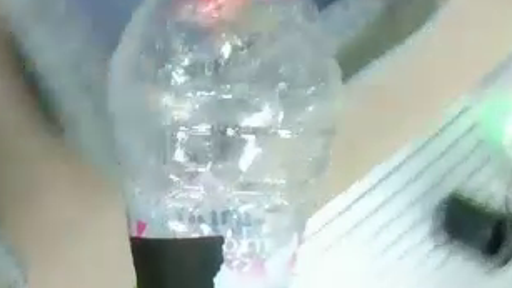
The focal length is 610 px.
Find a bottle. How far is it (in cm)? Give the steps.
Location: (225, 79)
Edges: (113, 117), (327, 150)
Apparent size = sqrt((327 - 113)**2 + (150 - 117)**2) = 217 px
True size ~ 4.1 cm
Distance from the camera = focal length * true size / apparent size = 610 * 4.1 / 217 = 11.5 cm
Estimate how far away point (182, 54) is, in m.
0.108
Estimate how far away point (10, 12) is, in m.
0.329
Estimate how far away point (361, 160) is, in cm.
52.2
